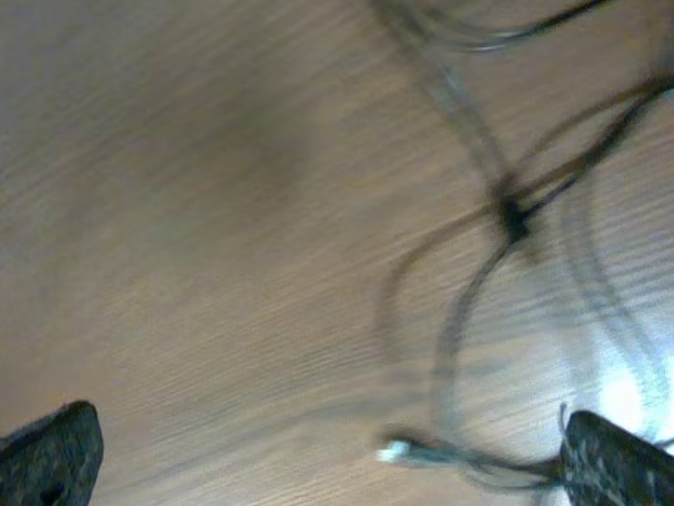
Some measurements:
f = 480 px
Query: Where in the image can you see a knot?
Result: column 513, row 215
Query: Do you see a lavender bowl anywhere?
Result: no
